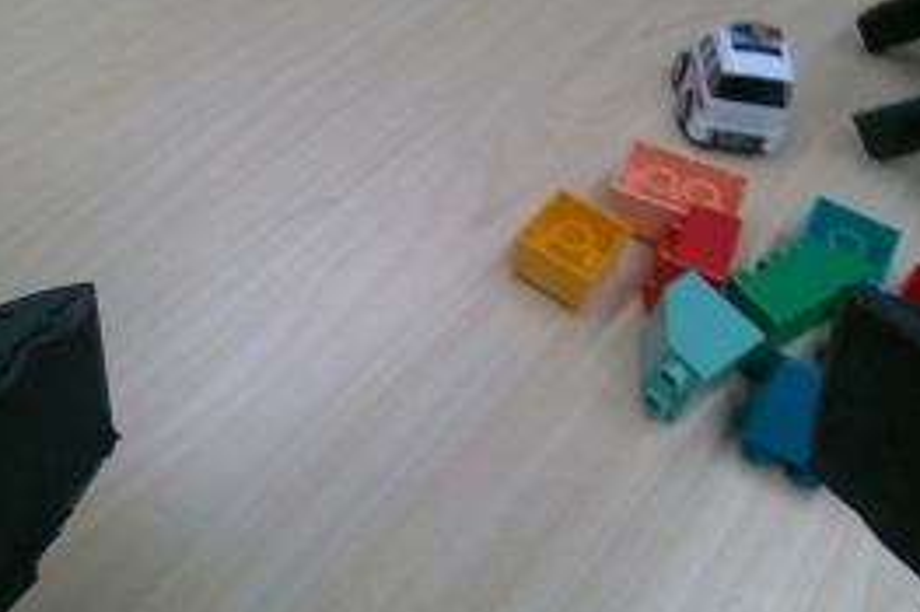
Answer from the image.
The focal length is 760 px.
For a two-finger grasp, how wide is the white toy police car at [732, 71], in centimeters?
Approximately 5 centimeters
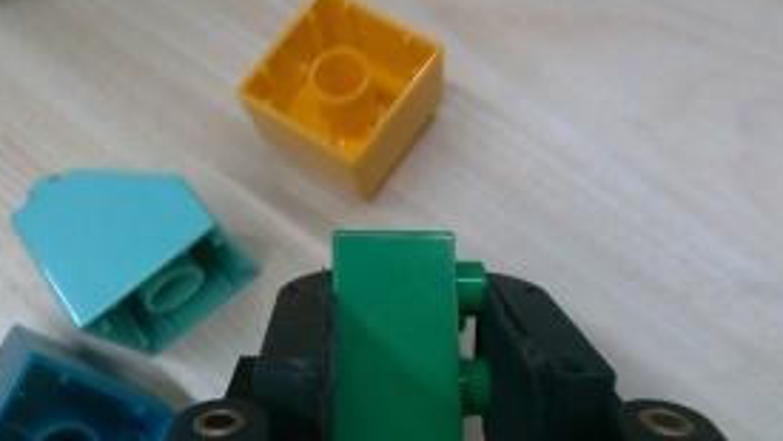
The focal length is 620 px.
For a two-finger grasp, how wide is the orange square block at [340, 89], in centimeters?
Approximately 4 centimeters
